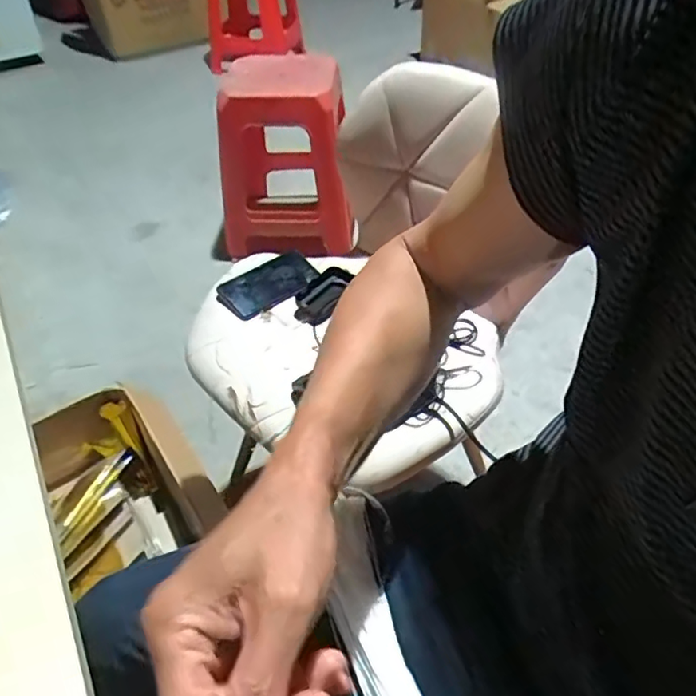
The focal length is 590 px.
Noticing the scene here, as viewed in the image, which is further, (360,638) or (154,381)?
(154,381)

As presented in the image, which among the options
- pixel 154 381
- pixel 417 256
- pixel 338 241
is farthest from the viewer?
pixel 338 241

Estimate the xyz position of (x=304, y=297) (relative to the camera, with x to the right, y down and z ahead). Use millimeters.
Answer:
(-68, -79, 914)

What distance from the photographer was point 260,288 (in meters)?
0.914

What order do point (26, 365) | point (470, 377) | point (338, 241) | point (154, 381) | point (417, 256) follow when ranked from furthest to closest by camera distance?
point (338, 241), point (26, 365), point (154, 381), point (470, 377), point (417, 256)

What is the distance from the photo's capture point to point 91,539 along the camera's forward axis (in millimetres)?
976

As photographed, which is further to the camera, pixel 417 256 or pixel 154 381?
pixel 154 381

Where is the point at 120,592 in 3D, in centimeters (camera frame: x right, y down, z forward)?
(-20.7, 22.2, 53.3)

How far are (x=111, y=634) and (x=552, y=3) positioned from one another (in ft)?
1.856

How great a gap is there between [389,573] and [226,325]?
50.8cm

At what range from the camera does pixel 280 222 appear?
1638 mm

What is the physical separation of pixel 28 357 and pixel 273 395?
3.608 ft

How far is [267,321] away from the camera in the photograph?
2.918 ft

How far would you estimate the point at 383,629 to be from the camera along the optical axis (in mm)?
435

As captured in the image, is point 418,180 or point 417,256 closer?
point 417,256

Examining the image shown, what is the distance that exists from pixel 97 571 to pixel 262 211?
990 millimetres

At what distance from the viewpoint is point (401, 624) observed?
1.431ft

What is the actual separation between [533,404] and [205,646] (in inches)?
45.21

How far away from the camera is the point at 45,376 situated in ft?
4.809

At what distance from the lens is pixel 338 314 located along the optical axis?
0.415 metres

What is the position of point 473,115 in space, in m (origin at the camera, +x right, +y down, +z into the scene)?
(0.178, -0.329, 0.830)

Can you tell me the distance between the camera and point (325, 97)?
144.7 centimetres

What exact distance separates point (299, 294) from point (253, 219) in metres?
0.872
